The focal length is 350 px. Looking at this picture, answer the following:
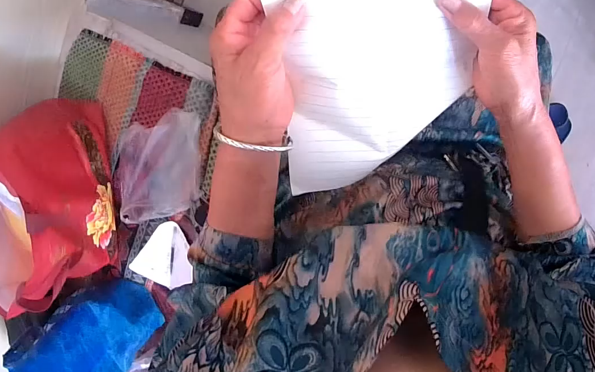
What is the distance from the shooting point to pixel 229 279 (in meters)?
0.319

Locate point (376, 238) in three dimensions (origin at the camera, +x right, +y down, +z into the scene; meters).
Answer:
(0.062, 0.043, 0.274)

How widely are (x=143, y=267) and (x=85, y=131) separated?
279mm

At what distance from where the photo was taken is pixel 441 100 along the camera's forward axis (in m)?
0.283

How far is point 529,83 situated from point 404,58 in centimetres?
10.2

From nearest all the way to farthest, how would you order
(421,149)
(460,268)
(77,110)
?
(460,268) < (421,149) < (77,110)

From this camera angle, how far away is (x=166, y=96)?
0.566 meters

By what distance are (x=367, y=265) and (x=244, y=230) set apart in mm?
112

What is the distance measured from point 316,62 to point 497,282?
0.220 metres

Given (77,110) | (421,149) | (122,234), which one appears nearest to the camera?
(421,149)

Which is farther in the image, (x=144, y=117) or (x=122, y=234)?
(x=122, y=234)

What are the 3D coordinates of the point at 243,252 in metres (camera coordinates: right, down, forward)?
(-0.049, 0.062, 0.316)

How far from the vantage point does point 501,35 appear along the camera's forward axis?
0.200 meters

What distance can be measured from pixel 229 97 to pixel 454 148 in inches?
13.22

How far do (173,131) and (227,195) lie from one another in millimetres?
297

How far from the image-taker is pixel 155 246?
625 millimetres

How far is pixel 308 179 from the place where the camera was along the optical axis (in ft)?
1.088

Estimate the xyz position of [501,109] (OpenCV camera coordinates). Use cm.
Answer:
(16.2, -5.8, 24.0)

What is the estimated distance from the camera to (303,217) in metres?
0.373

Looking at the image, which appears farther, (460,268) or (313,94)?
(313,94)

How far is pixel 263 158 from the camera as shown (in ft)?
0.905

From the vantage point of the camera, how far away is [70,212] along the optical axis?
0.466 m

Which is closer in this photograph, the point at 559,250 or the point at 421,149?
the point at 559,250
